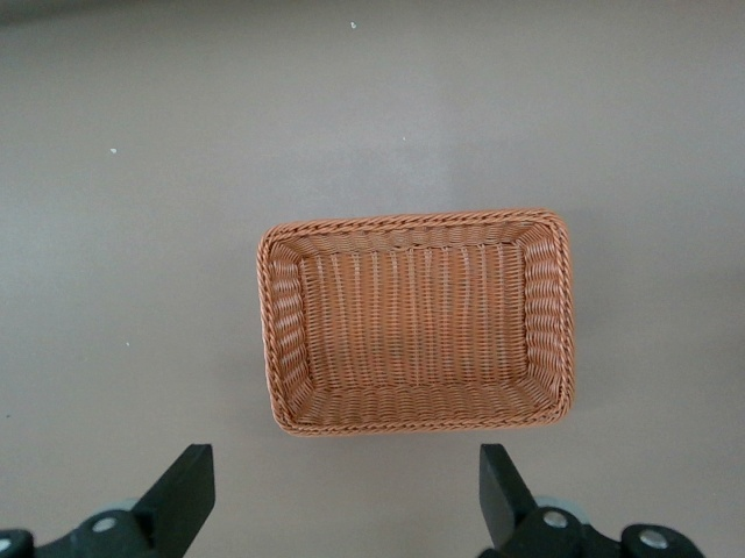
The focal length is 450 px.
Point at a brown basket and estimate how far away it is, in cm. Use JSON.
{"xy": [410, 322], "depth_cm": 55.4}
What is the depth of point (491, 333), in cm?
55.2
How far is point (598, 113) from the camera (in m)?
0.529
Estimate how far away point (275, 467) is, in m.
0.581
